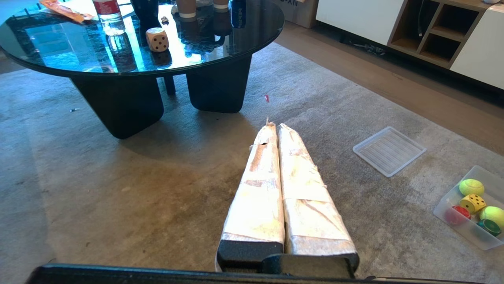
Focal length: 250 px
Which of the box at pixel (467, 229) and the die at pixel (156, 36) is at the greater distance from the camera?
A) the box
B) the die
A
Distance, the fuzzy yellow-green tennis ball at pixel (471, 186) to the die at pixel (156, 36)?
A) 119.5 in
B) 195.6 in
C) 44.6 in
D) 73.0 in
C
how wide the die at pixel (156, 36) is?
A) 3.7 in
B) 6.3 in
C) 2.1 in
C
